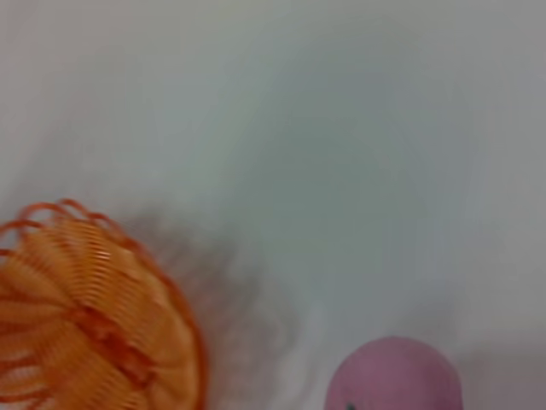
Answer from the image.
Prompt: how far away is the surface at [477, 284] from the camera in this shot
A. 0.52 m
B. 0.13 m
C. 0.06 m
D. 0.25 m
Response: D

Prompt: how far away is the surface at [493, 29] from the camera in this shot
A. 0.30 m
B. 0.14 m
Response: A

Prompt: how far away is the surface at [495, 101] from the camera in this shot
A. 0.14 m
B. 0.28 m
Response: B

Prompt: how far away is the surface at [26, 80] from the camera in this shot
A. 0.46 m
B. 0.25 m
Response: A

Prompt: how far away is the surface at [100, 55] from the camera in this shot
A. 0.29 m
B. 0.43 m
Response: B

